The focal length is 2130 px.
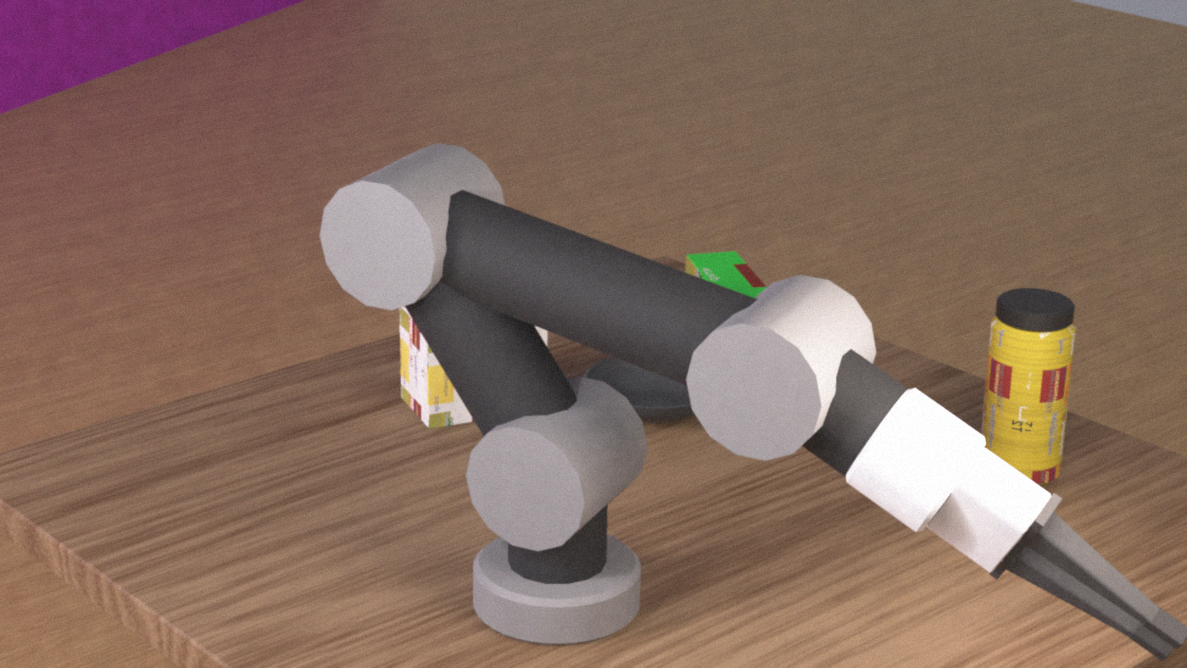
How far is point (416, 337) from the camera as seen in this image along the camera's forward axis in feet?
5.608

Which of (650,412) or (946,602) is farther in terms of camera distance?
(650,412)

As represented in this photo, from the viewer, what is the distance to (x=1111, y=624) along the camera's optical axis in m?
1.265

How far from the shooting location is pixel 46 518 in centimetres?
155.8

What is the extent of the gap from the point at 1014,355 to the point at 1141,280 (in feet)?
9.458

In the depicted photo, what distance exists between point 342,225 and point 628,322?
0.203m

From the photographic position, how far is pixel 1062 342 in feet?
5.196

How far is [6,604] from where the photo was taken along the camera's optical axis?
3.039 meters

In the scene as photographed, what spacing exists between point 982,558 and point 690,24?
16.924 feet

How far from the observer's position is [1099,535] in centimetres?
155.9

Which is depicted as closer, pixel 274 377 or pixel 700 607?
pixel 700 607

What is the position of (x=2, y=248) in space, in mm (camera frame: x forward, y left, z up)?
(4420, 1229, 177)

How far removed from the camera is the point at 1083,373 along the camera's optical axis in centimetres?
389.2

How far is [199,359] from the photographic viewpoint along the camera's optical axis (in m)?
3.886

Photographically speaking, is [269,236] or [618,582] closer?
[618,582]

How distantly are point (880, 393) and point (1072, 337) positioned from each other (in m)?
0.382

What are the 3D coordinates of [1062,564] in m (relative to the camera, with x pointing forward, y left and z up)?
(1.244, -0.274, -0.135)
